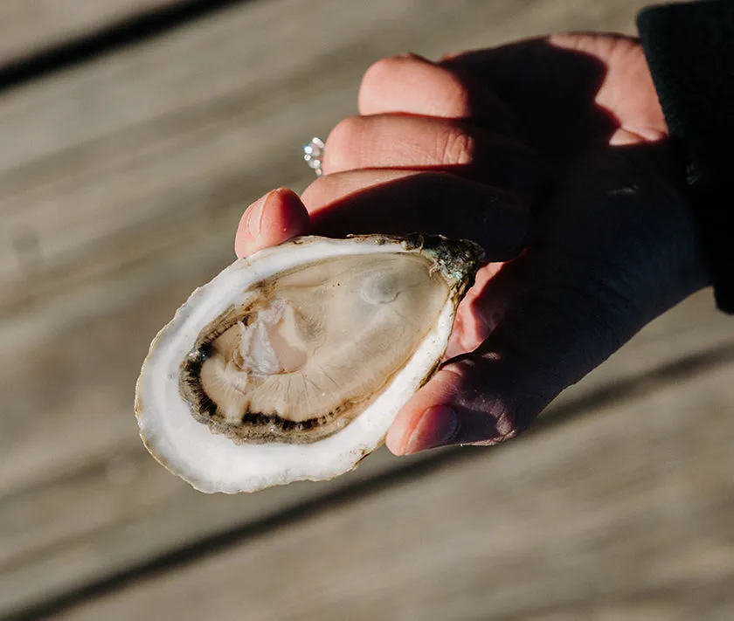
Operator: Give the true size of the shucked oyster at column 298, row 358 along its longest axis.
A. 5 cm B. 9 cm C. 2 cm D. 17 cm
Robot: B
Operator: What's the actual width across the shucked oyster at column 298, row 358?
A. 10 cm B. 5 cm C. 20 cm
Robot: B
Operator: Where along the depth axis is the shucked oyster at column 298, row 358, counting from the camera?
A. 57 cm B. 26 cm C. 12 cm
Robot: B
